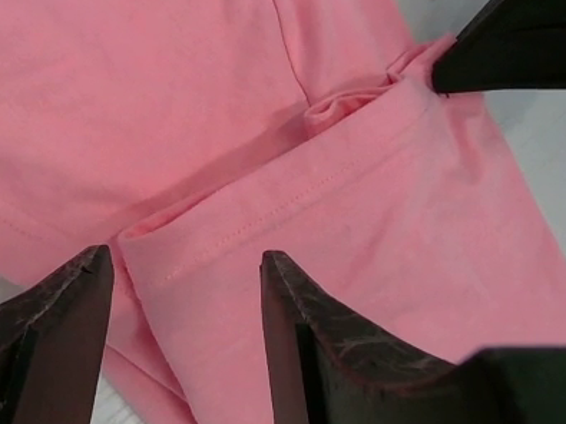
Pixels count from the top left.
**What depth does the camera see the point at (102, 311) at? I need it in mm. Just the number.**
136

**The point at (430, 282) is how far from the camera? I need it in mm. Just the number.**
252

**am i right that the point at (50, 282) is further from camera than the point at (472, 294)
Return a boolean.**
False

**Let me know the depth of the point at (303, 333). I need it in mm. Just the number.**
92

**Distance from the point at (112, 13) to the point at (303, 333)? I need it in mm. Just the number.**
157

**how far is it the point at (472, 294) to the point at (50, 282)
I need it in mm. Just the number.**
209

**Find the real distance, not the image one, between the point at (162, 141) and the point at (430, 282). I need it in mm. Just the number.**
130

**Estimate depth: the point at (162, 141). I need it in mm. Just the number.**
208

